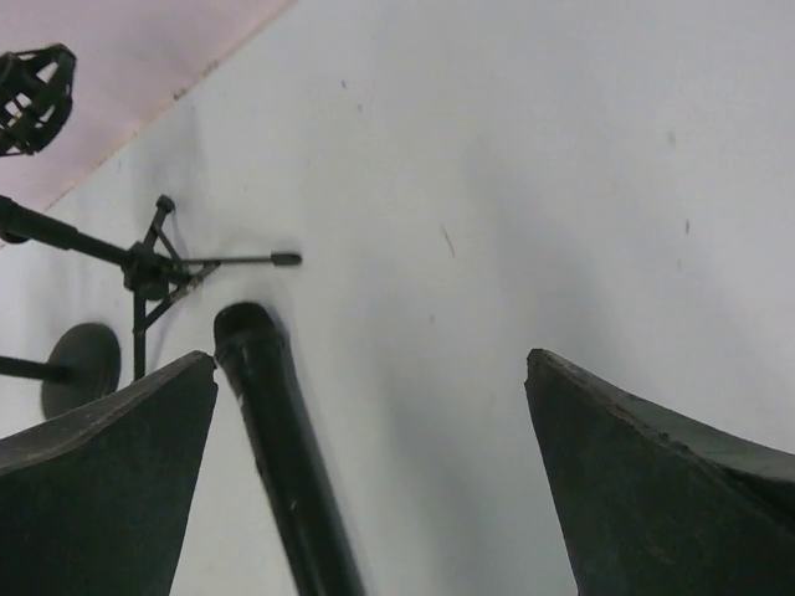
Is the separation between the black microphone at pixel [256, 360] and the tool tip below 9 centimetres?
no
